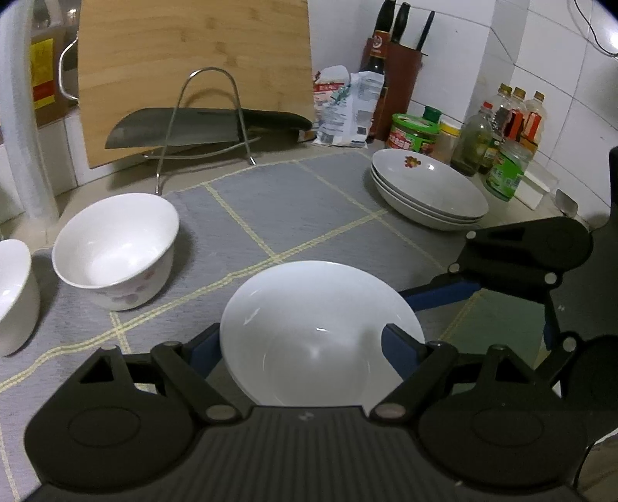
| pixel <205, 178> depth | 35.7 centimeters. |
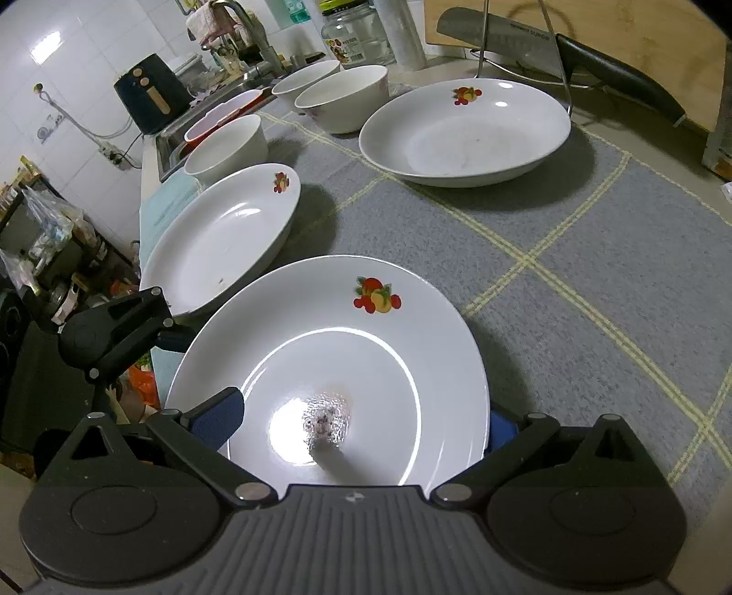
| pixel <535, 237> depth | 18.8 centimeters. |
